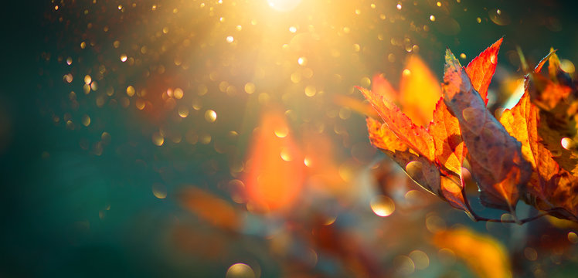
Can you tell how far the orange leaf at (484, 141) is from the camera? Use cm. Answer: 18
